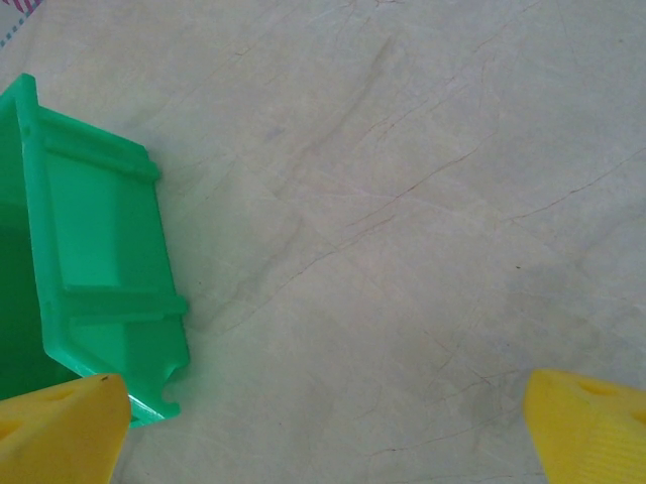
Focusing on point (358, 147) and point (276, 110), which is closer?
point (358, 147)

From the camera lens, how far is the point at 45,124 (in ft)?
0.637

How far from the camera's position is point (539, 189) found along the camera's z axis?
0.495ft

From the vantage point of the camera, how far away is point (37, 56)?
1.157ft

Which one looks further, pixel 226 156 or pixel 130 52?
pixel 130 52

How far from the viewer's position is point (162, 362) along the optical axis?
0.672ft

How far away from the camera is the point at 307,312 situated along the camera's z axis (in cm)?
19.3

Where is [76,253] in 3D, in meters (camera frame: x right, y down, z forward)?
(-0.113, 0.005, 0.184)

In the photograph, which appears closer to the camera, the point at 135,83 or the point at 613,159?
the point at 613,159

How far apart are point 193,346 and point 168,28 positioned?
0.698ft

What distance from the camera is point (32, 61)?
357 mm

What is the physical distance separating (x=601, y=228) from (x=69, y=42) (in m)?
0.399

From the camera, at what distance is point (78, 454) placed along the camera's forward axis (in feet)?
0.249

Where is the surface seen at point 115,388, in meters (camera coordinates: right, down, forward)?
(-0.046, 0.033, 0.089)

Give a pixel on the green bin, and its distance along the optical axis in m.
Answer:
(95,262), 0.191 m

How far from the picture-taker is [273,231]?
0.208 m

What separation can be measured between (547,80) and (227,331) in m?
0.189

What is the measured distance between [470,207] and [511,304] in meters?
0.041
